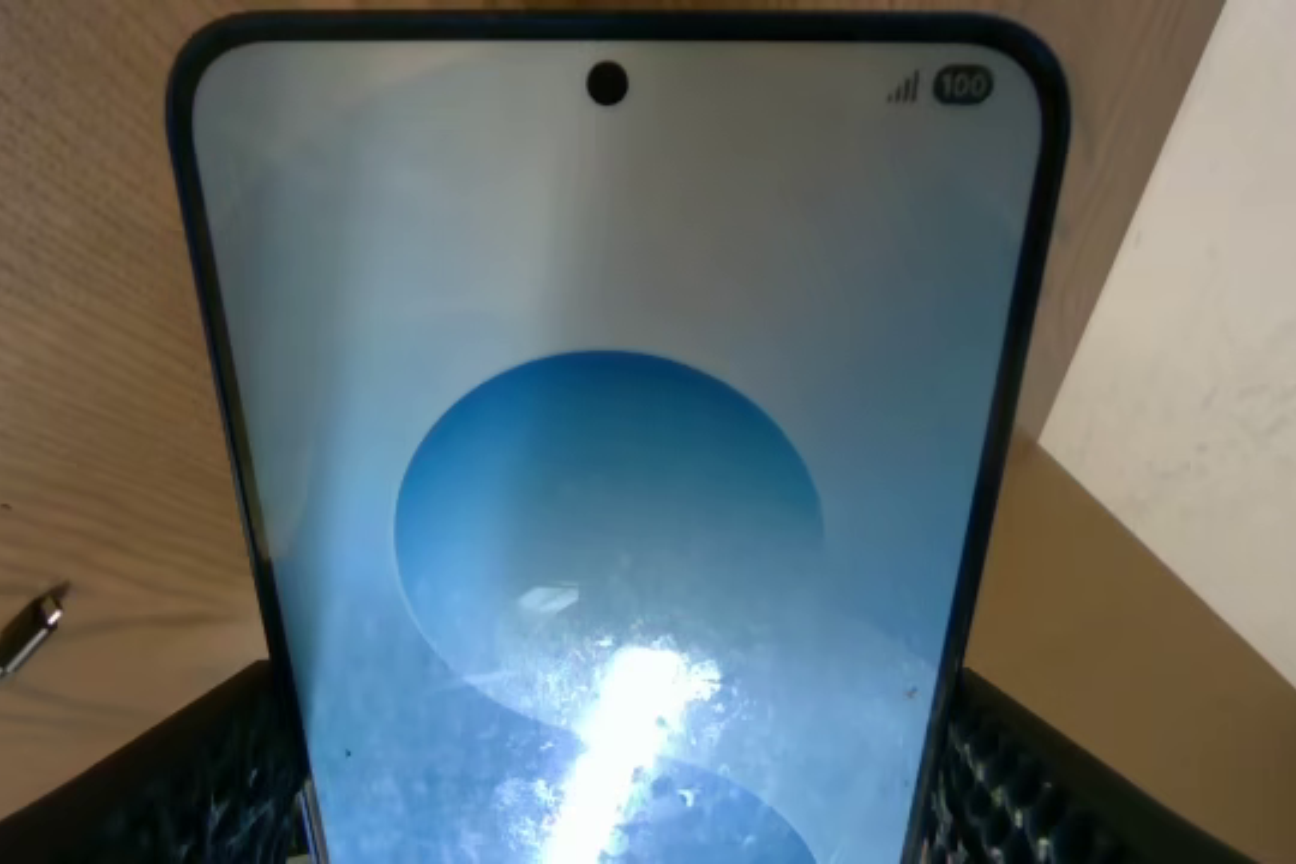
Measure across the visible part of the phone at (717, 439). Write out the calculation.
Real size ≈ 7.6 cm
Edges: (229, 439), (1006, 439)
Size in the image = 1006 − 229 = 777 px
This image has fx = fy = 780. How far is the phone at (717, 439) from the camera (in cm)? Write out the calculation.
Depth = focal length × real size / size in the image = 780 × 7.6 / 777 = 7.6 cm
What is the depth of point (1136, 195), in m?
0.507
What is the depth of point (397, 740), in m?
0.091
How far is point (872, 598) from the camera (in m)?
0.080
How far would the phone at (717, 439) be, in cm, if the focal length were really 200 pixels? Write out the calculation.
Depth = focal length × real size / size in the image = 200 × 7.6 / 777 = 2.0 cm
